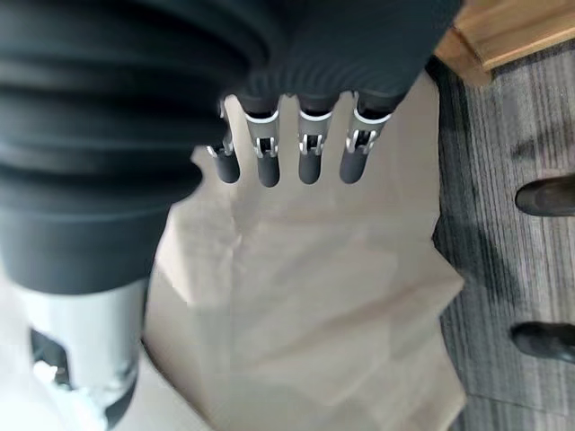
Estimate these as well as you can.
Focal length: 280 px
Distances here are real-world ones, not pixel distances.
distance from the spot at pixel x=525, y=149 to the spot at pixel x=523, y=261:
18.6 cm.
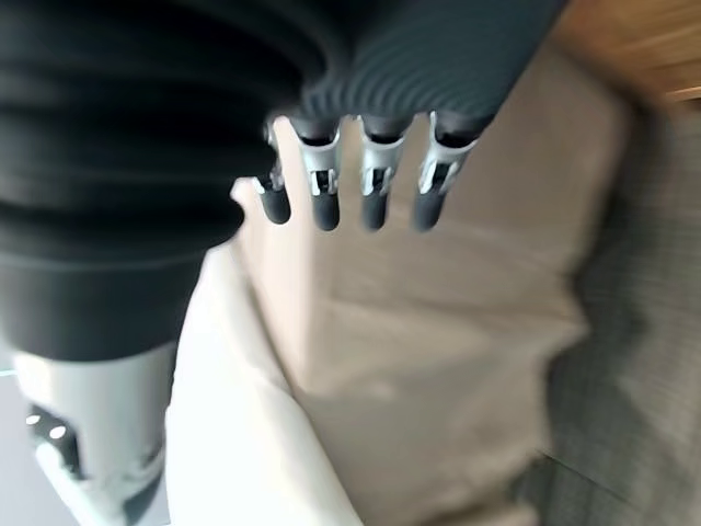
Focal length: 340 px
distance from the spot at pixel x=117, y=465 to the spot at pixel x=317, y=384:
26.5 cm.
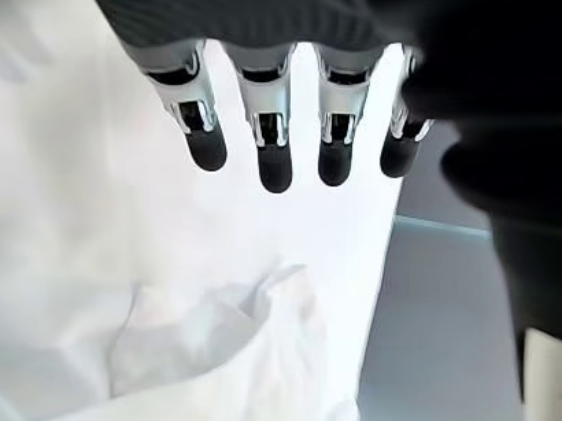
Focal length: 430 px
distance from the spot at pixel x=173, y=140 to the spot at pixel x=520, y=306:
21.5 cm.
